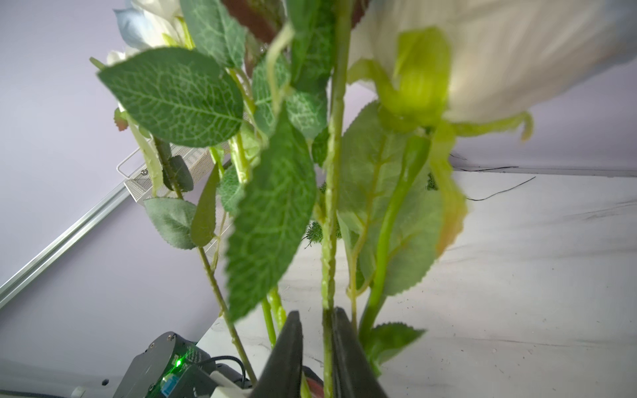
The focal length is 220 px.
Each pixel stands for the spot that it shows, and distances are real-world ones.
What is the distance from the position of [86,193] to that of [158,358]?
20.98 inches

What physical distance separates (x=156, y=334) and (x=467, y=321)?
77.3 centimetres

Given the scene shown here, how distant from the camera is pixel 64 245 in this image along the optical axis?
20.01 inches

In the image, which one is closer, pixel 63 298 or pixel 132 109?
pixel 132 109

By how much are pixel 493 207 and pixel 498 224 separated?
3.4 centimetres

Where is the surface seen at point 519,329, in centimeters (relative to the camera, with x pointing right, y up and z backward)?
(24.3, -14.8, -26.3)

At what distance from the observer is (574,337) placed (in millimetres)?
236

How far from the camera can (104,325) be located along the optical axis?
0.571 m

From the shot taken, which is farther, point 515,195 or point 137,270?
point 137,270

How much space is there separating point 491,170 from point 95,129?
2.863 ft

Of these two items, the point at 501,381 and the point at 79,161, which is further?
the point at 79,161

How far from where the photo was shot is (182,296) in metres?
0.660

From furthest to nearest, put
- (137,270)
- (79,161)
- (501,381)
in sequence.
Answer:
1. (137,270)
2. (79,161)
3. (501,381)

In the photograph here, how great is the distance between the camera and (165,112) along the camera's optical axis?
0.244 ft

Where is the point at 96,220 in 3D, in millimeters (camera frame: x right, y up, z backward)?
(-523, -56, -532)

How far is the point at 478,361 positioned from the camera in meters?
0.266

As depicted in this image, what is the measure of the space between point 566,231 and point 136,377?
1.706 ft

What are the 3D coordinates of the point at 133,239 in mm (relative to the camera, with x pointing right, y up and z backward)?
(-474, -108, -581)

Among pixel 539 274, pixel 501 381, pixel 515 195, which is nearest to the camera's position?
pixel 501 381

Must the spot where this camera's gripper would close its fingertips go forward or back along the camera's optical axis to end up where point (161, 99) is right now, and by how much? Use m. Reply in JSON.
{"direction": "back", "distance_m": 0.022}

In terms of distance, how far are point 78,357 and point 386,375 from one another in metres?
0.739

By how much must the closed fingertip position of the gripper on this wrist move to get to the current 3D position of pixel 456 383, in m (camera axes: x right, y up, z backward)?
(0.168, -0.158, -0.170)

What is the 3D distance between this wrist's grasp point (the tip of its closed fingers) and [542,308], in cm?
32.6

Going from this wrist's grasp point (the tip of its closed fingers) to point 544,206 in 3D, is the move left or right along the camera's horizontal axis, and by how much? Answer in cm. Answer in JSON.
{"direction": "right", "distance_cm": 34.6}

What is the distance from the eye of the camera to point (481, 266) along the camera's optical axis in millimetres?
331

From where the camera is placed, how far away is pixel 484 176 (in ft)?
1.423

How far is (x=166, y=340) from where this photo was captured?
8.54 inches
